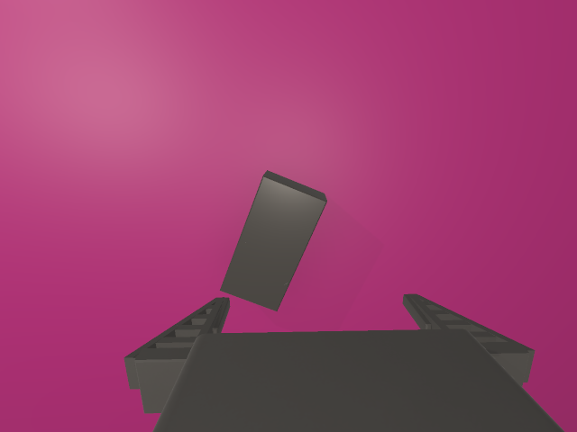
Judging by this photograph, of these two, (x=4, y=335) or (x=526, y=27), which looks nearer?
(x=526, y=27)

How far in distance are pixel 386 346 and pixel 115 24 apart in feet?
0.848

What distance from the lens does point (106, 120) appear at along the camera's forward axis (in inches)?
8.77

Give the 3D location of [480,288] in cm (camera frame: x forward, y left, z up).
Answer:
(25.1, -16.6, -6.3)

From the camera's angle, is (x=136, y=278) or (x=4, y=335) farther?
(x=4, y=335)

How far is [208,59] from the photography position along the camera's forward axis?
0.208 metres

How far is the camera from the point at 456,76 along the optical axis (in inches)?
8.06

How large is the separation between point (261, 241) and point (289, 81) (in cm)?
11.9

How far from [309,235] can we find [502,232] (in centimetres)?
16.1

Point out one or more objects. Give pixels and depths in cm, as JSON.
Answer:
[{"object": "block", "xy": [273, 240], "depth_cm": 21.6}]

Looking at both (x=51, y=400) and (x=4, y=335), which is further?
(x=51, y=400)

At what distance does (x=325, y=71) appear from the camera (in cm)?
20.7

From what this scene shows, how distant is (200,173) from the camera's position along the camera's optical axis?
0.761 ft

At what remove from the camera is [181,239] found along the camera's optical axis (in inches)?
9.81

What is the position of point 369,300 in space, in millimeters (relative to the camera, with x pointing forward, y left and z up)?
(259, -72, -75)

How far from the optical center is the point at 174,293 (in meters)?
0.265

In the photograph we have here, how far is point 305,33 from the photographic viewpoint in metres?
0.201

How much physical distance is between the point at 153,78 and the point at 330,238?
0.183m
